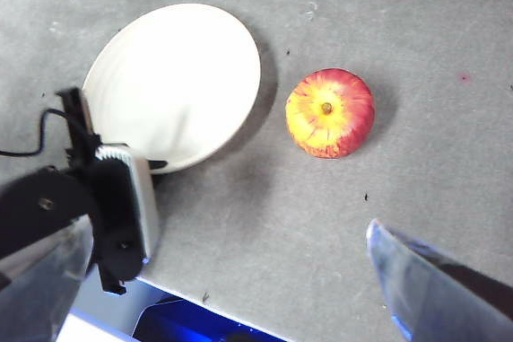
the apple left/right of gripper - right
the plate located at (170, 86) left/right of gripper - left
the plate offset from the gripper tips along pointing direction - 32.3 cm
